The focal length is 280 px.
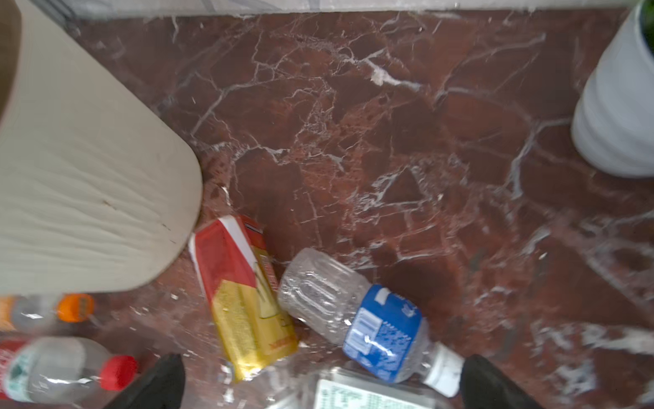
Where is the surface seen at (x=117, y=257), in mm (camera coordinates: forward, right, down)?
(280, -214, 51)

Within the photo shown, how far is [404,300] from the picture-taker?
244 millimetres

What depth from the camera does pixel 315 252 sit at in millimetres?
269

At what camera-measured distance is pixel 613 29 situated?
0.316 meters

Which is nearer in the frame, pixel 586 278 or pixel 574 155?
pixel 586 278

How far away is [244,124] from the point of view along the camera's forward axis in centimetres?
39.2

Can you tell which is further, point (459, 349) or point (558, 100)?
point (558, 100)

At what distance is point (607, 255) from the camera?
259mm

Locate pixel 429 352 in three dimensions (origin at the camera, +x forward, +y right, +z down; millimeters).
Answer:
(226, 80, 110)

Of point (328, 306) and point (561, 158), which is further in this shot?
point (561, 158)

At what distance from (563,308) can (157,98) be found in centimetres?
57.5

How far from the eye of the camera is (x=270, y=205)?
34.7 cm

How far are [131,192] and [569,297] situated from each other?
1.352 ft

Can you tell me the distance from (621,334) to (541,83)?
0.778ft

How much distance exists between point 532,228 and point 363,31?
0.308 metres

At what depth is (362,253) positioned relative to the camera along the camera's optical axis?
1.005 ft

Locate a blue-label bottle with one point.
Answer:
[383,332]

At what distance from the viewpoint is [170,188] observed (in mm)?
315
